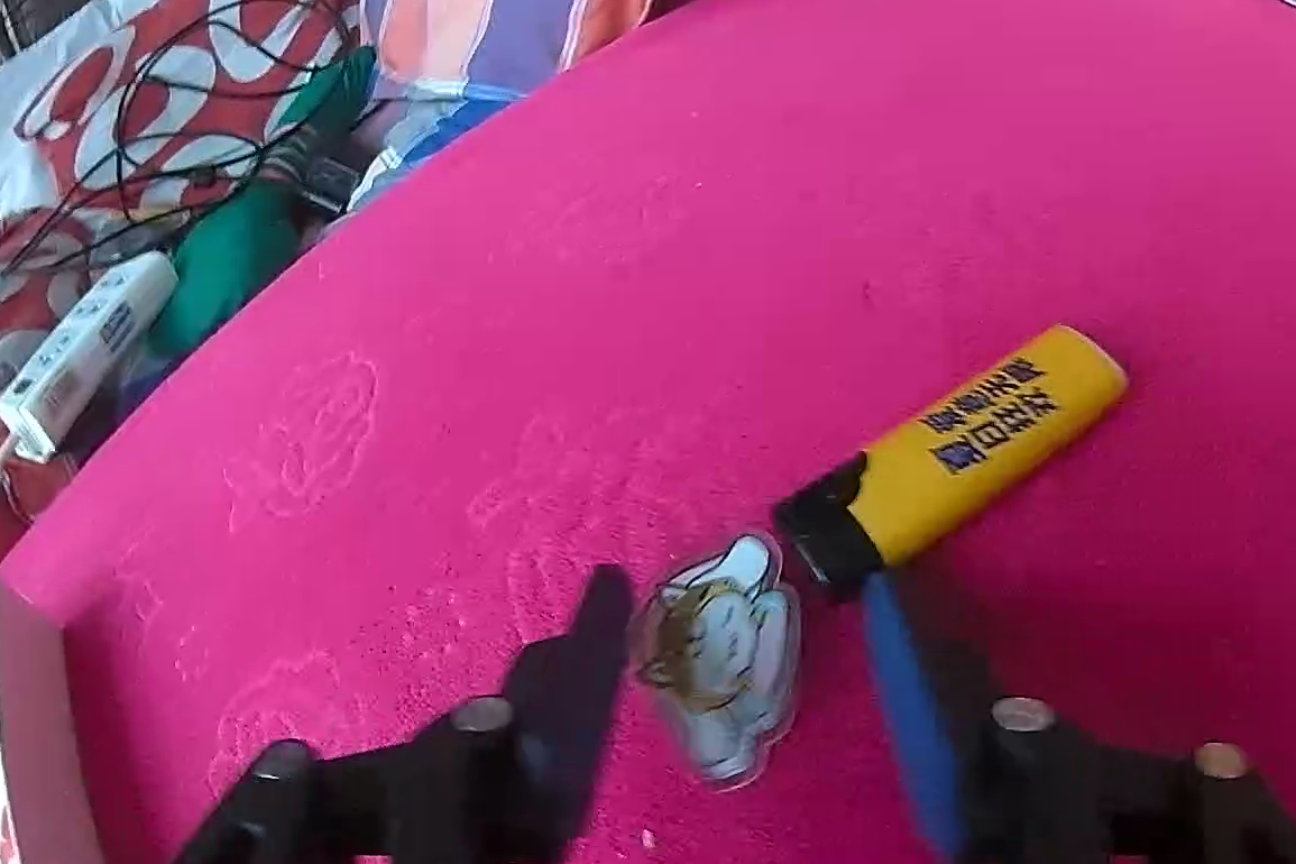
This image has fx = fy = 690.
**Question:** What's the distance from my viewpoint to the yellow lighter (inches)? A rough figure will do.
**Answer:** 5

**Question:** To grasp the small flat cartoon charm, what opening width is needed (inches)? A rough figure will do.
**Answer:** 1

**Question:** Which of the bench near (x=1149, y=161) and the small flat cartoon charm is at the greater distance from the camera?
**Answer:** bench

